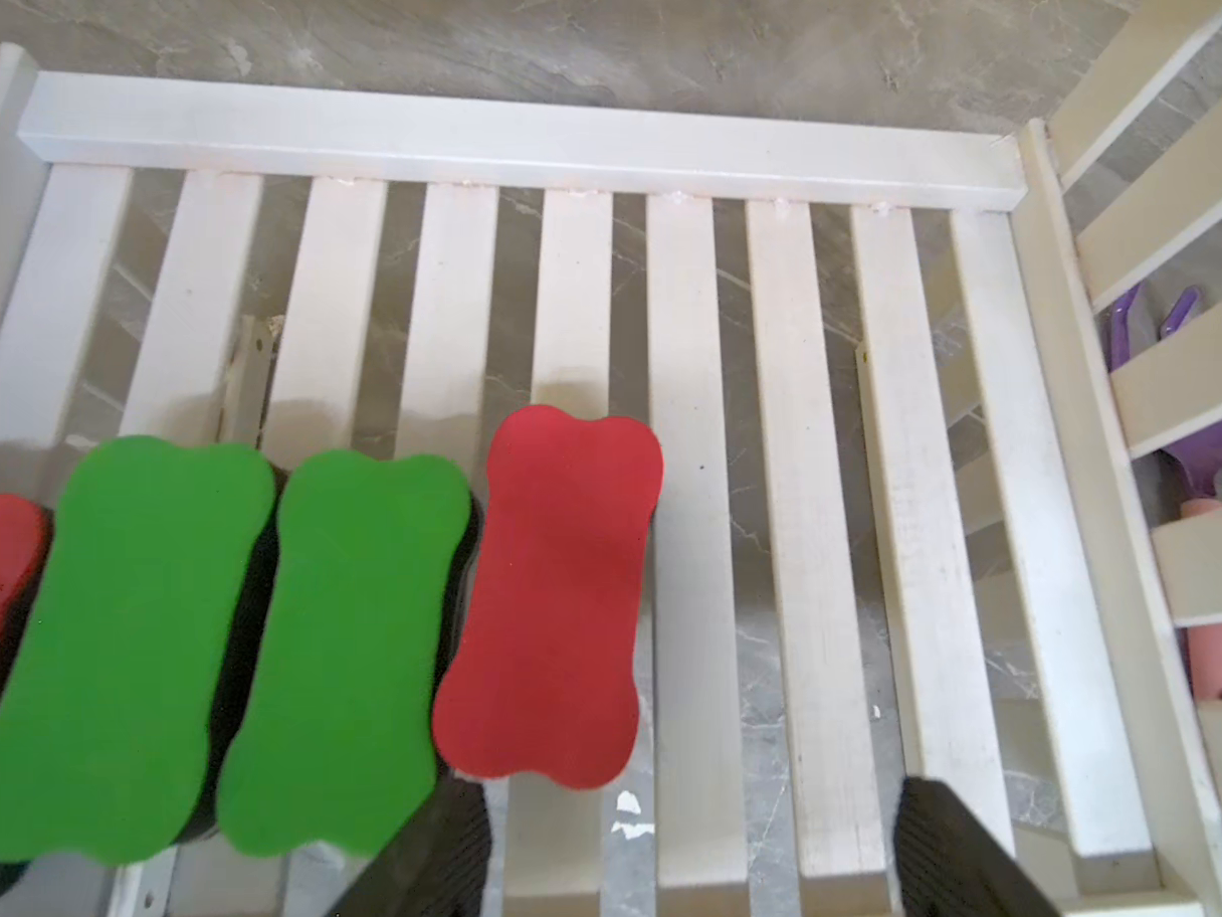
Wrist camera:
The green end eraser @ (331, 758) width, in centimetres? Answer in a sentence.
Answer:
The width across the green end eraser @ (331, 758) works out to 3.3 centimetres.
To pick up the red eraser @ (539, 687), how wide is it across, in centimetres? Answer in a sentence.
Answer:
The red eraser @ (539, 687) measures 3.3 centimetres across.
